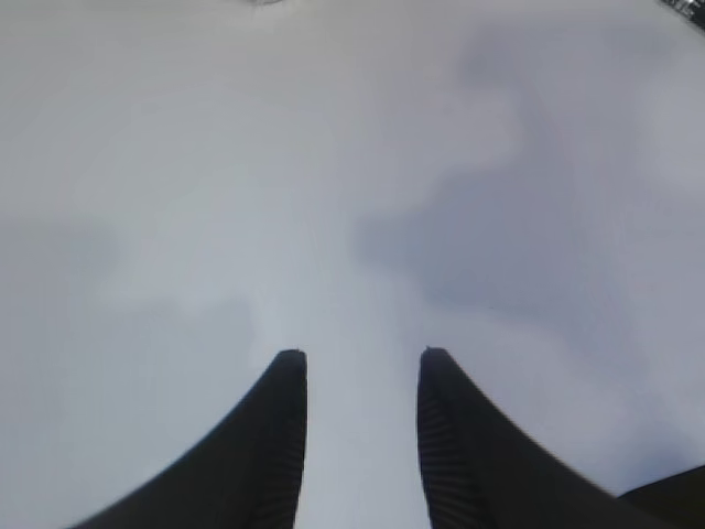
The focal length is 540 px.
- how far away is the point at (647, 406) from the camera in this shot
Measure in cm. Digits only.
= 23.9
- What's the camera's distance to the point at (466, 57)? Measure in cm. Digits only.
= 27.5
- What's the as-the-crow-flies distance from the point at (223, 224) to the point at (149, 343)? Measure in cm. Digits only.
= 6.6
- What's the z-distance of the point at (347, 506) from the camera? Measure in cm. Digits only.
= 24.0
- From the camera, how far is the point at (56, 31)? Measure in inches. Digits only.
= 11.7
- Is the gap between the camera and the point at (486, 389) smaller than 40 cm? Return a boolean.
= true
